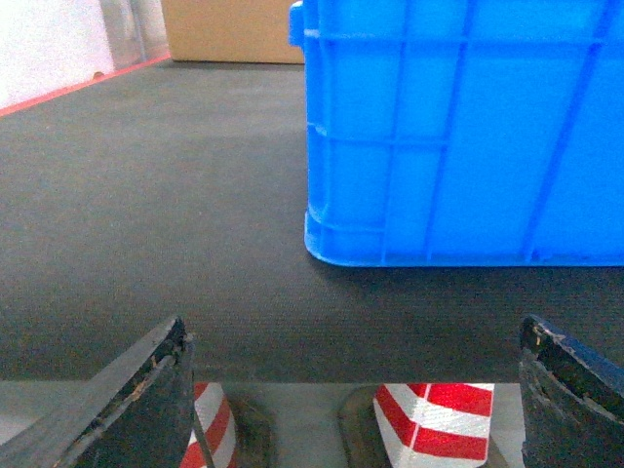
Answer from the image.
Given the spot at pixel column 151, row 73 and the spot at pixel column 56, row 319, the farther one from the lens is the spot at pixel column 151, row 73.
The large bright-blue ribbed plastic crate near column 458, row 126 appears at a camera distance of 200 millimeters.
The picture puts the spot at pixel column 448, row 206 at a depth of 226 millimeters.
The camera depth at the spot at pixel column 93, row 410 is 67 millimeters.
